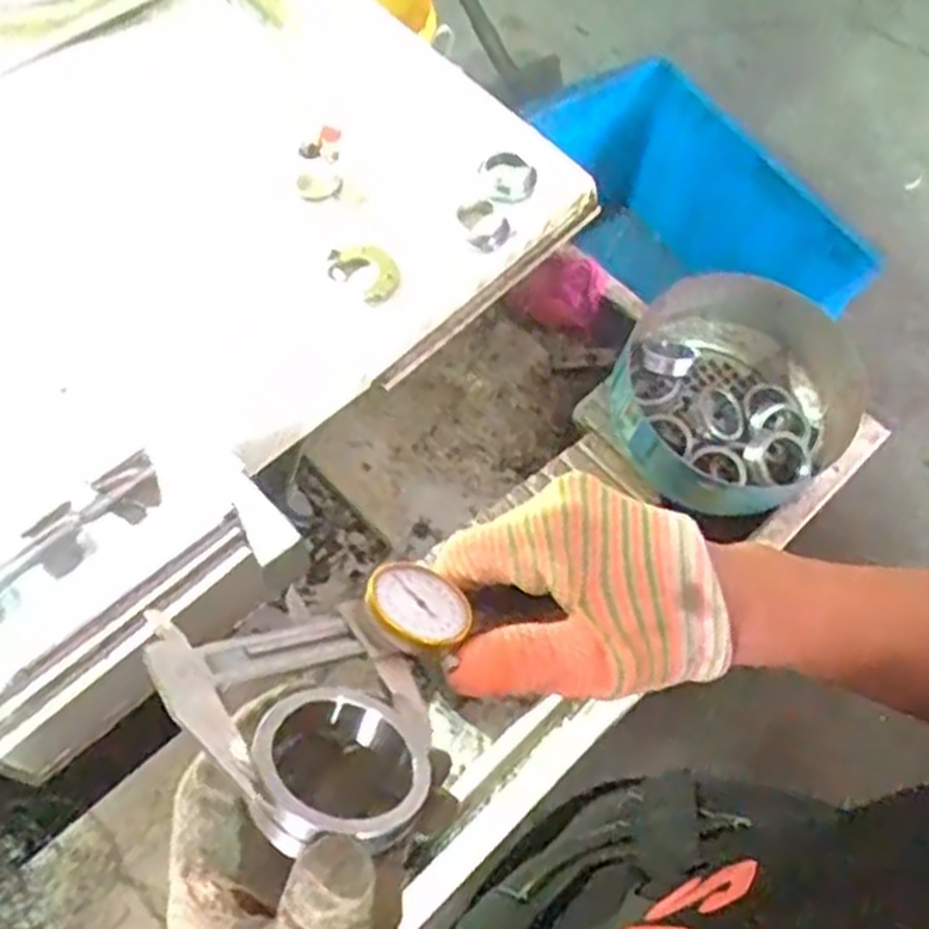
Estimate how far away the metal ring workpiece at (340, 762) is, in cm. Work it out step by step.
Endpoints: (253, 772), (432, 772)
True size ≈ 5.1 cm
Apparent size = 432 − 253 = 179 px
Focal length ≈ 900 px
Depth = focal length × true size / apparent size = 900 × 5.1 / 179 = 25.6 cm
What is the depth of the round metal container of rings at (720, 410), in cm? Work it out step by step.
Endpoints: (607, 395), (864, 395)
True size ≈ 22.1 cm
Apparent size = 864 − 607 = 257 px
Depth = focal length × true size / apparent size = 900 × 22.1 / 257 = 77.4 cm
